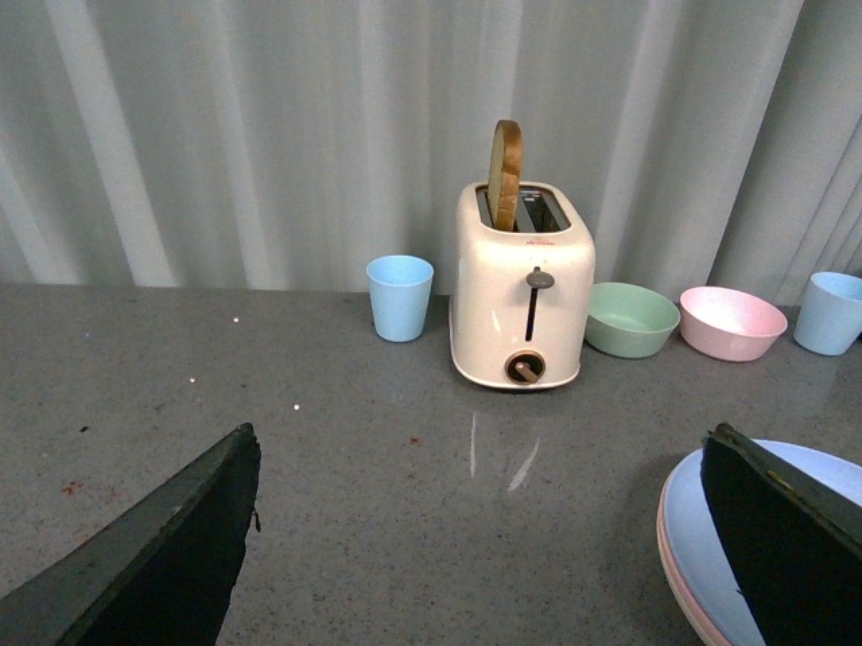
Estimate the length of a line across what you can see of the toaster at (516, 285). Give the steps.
Actual size ~ 12.5 cm
Edge pixels: (457, 281), (590, 291)
Size in pixels = sqrt((590 - 457)**2 + (291 - 281)**2) = 133 px
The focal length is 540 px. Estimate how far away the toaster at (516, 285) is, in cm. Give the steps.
Depth = focal length * actual size / size in pixels = 540 * 12.5 / 133 = 50.8 cm
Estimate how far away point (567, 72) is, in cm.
62.7
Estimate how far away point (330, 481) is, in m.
0.453
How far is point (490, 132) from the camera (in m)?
0.637
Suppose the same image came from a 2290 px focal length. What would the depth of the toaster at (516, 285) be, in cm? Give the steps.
Depth = focal length * actual size / size in pixels = 2290 * 12.5 / 133 = 215.2 cm
